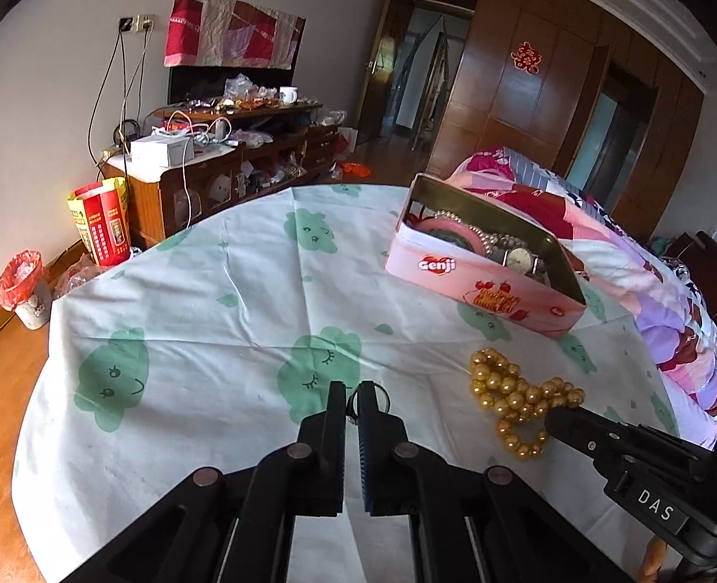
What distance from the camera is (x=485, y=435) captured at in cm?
15.9

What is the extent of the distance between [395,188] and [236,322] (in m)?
0.30

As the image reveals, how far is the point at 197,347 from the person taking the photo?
15.2cm

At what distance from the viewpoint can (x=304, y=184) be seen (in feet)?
6.03

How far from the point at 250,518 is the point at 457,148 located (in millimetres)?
3249

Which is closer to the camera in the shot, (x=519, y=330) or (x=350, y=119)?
(x=519, y=330)

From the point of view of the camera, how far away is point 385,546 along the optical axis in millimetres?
100

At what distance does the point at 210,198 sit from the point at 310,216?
1.05m

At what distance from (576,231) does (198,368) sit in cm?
91.1

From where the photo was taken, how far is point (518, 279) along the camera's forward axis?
0.753 feet

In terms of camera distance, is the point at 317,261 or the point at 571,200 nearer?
the point at 317,261

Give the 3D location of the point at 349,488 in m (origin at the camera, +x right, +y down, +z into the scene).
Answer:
(-0.003, 0.091, 0.120)

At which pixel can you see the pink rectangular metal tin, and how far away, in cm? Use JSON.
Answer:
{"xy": [485, 288], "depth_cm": 24.3}

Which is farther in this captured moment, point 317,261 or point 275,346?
point 317,261

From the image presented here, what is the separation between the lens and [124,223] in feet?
2.97

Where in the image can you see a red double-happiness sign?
(526,57)

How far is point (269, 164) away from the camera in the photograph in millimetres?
1482

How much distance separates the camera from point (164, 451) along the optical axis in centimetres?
10.3

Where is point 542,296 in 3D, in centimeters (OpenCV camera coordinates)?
(16.1, 0.2, 23.1)
